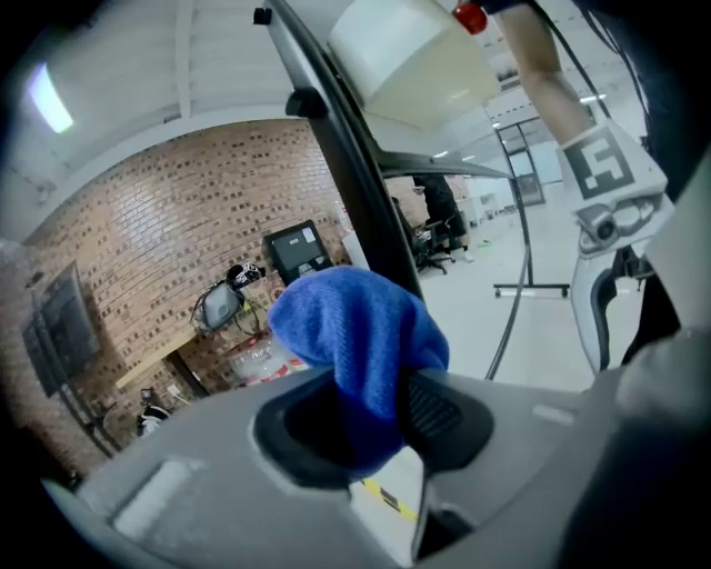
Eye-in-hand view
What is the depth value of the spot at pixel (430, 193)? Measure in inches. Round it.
70 inches
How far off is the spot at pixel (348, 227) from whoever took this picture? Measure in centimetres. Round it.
156 centimetres
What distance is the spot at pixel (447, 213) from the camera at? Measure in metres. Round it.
1.77 metres
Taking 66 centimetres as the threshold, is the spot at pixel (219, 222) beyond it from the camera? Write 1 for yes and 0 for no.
1
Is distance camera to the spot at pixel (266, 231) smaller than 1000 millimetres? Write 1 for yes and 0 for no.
0
